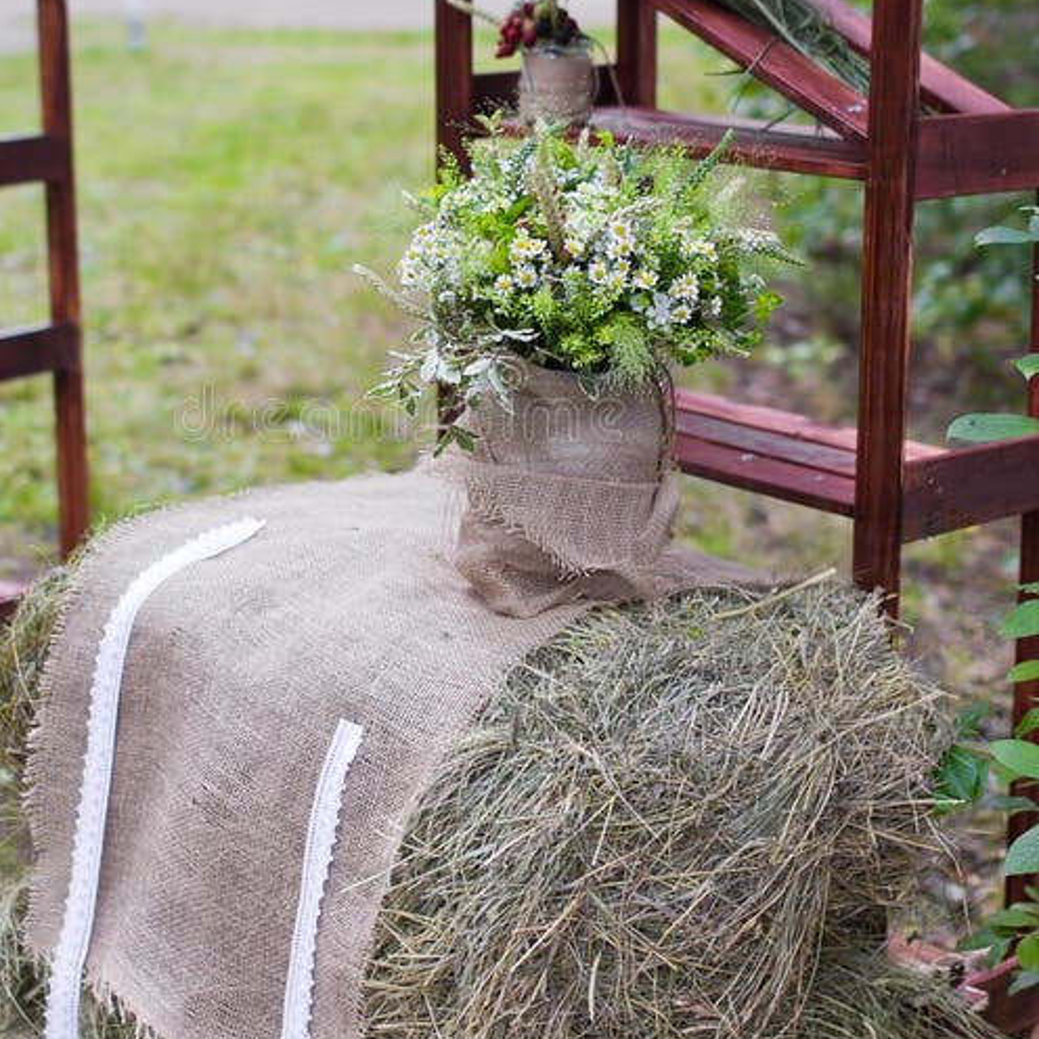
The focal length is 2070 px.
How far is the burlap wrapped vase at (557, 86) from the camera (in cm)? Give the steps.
Edge pixels: (559, 48), (559, 126)
True span ≈ 11.8 cm
Span in pixels = 126 − 48 = 78 px
Depth = focal length × true span / span in pixels = 2070 × 11.8 / 78 = 313.2 cm
